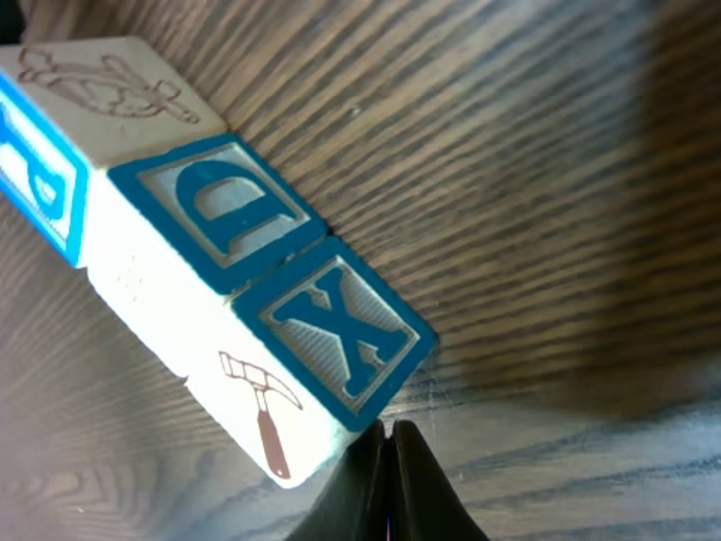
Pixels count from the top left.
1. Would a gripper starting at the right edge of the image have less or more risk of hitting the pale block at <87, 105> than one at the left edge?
less
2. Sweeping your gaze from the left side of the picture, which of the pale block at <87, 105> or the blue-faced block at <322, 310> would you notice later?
the blue-faced block
